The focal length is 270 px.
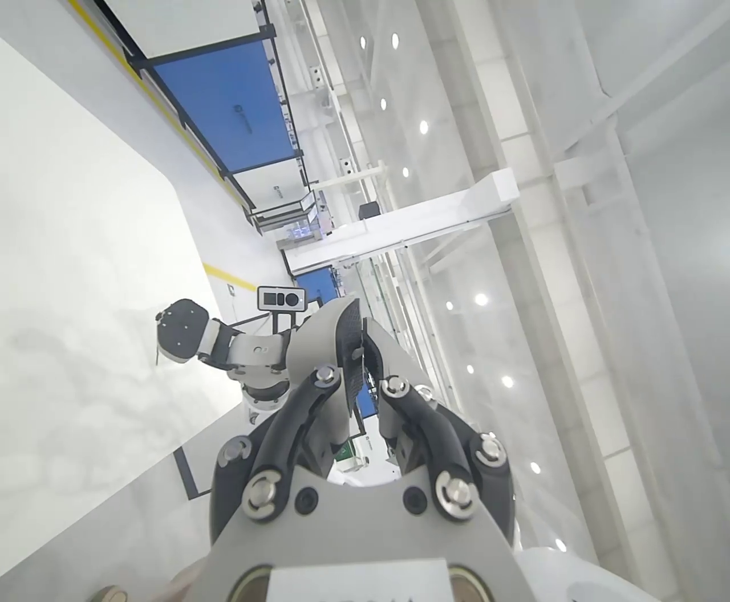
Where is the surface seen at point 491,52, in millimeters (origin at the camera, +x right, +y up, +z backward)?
(1543, 3147, -2968)

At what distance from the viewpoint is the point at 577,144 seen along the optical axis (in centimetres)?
255.8

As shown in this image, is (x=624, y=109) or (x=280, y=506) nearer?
(x=280, y=506)

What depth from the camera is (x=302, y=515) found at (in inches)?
2.38

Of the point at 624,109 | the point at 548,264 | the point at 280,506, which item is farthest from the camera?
the point at 548,264

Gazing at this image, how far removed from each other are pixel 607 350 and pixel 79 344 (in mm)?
3739

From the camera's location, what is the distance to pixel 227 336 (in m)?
0.282

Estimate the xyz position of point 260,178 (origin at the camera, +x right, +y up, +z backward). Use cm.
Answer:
(-121.0, 168.7, -307.6)

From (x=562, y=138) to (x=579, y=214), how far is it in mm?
871

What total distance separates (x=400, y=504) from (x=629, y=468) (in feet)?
13.106

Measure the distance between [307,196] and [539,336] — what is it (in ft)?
12.286

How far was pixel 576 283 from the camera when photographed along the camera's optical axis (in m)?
2.758

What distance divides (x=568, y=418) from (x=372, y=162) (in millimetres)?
5616

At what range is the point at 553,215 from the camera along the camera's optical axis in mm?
2845

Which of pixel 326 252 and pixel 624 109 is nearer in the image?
pixel 624 109

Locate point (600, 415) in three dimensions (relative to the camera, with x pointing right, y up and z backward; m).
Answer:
(2.483, -1.012, -2.625)

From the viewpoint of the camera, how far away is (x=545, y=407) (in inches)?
139.72

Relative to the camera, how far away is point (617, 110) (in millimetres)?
2069

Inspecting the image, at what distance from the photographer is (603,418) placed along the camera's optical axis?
262.0 cm

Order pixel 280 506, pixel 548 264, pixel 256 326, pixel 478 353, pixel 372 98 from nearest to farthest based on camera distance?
pixel 280 506, pixel 256 326, pixel 548 264, pixel 478 353, pixel 372 98

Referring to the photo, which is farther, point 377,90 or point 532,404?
point 377,90

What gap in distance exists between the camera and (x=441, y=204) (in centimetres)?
352.2

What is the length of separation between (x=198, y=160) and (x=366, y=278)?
3736 millimetres
